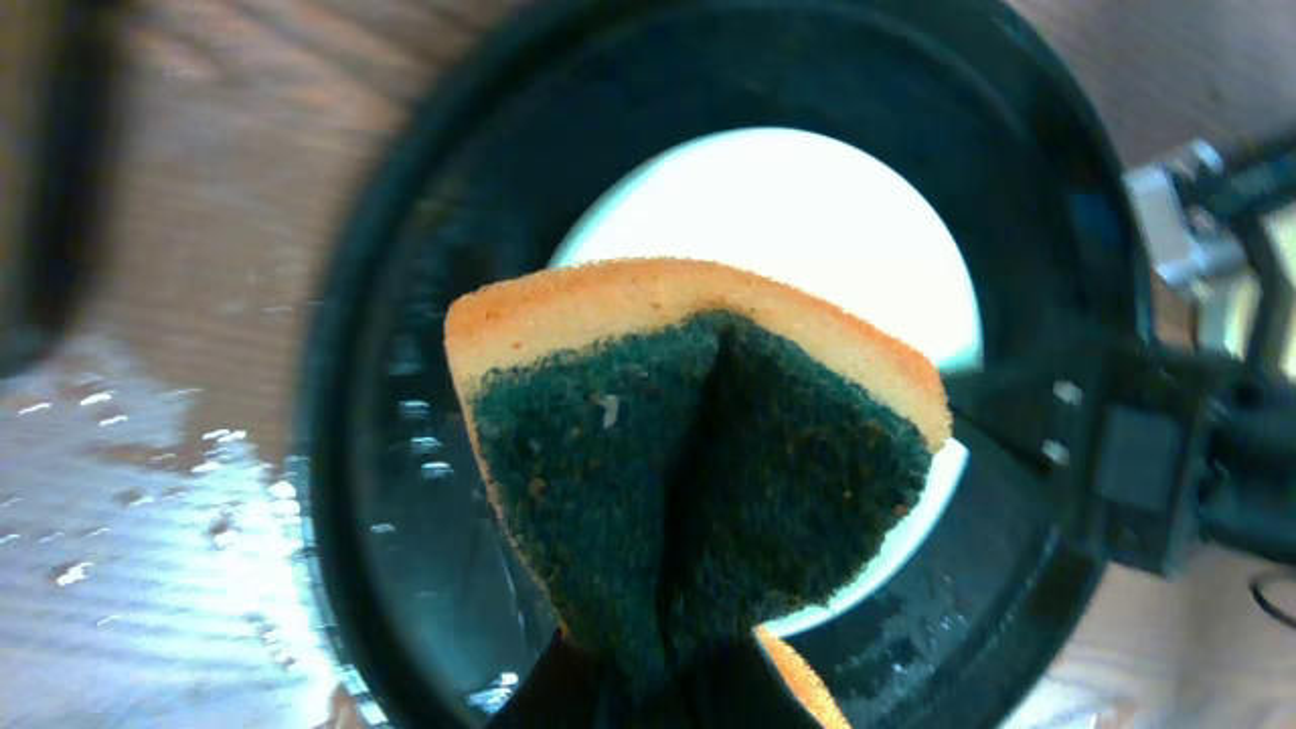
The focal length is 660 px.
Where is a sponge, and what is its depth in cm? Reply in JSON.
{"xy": [709, 424], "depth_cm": 6.7}
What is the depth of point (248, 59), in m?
0.19
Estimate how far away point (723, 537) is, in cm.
6.7
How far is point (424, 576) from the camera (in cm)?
22.5
